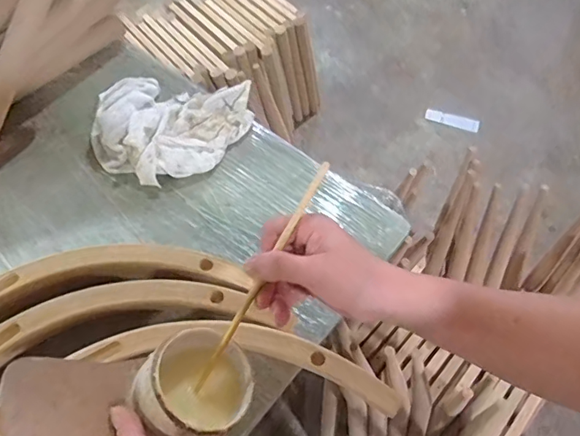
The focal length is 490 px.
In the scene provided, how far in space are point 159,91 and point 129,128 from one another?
0.12 metres

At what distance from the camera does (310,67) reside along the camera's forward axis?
176.1 cm

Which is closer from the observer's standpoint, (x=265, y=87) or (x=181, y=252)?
(x=181, y=252)

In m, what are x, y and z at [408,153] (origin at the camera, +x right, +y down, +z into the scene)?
(0.466, -0.254, 1.913)

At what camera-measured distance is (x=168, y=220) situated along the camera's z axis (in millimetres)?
677

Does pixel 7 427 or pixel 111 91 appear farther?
pixel 111 91

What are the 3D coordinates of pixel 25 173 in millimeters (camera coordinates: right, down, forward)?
(-388, -65, 714)

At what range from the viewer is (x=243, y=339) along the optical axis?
1.667 ft

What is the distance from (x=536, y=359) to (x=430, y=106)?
1.78m

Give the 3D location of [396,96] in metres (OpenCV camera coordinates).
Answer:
(0.446, -0.504, 2.027)

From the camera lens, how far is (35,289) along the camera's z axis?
531mm

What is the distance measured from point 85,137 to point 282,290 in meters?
0.52

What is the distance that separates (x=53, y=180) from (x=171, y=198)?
6.97 inches

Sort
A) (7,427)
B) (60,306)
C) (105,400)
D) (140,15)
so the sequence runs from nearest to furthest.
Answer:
(7,427)
(105,400)
(60,306)
(140,15)

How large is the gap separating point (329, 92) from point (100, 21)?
4.388 feet

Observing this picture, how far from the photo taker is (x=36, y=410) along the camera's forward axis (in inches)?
12.96

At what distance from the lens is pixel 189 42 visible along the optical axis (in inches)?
59.99

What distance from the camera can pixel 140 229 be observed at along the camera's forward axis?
2.195ft

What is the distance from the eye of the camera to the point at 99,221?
2.211 ft

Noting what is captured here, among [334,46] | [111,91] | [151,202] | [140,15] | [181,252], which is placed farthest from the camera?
[334,46]

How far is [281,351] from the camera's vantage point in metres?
0.51

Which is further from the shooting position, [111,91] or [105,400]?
[111,91]

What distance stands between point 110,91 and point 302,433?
988mm
